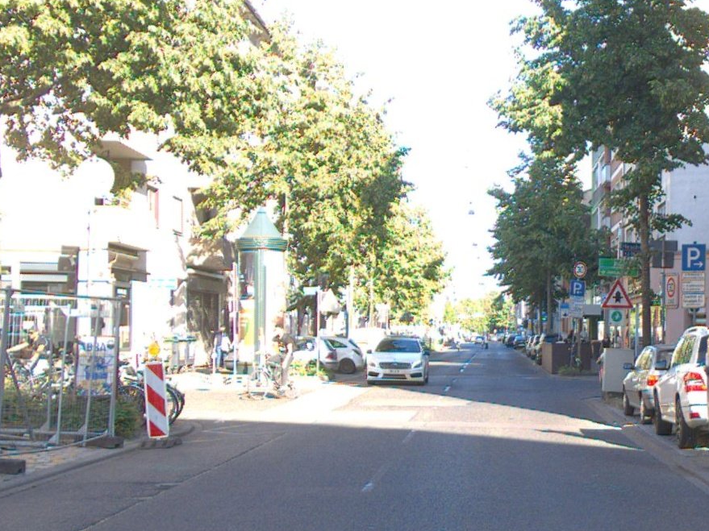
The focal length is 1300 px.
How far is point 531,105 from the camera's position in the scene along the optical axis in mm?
28482

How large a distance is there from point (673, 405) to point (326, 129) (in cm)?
2713

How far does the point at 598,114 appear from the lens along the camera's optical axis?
91.8ft

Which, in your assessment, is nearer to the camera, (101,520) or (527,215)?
(101,520)

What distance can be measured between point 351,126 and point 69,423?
90.4 feet

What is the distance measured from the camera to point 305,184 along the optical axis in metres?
45.6

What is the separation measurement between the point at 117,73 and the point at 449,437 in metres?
7.17

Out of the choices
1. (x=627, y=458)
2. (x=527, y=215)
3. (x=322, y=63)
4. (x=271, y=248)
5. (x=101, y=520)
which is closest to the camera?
(x=101, y=520)

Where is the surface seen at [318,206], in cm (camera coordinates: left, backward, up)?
(119, -4513, 190)

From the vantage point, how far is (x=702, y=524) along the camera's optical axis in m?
10.8

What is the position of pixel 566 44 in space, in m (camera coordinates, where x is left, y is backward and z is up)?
(-4.52, -27.75, 4.52)

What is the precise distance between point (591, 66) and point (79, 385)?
44.4 feet

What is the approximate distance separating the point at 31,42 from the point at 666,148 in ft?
46.0

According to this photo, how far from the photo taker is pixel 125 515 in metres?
11.7

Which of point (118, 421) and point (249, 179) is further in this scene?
point (249, 179)

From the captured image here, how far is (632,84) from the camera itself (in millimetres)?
28308

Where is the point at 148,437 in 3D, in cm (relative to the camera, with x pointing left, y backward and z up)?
(312, -2033, -252)

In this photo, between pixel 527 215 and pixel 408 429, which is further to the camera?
pixel 527 215

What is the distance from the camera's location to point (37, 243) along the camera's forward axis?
40.9 meters

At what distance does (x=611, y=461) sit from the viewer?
1661 cm

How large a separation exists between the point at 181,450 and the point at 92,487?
457cm

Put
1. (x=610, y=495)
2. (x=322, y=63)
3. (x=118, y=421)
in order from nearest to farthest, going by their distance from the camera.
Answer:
(x=610, y=495) → (x=118, y=421) → (x=322, y=63)

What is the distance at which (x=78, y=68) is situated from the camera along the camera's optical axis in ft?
67.2
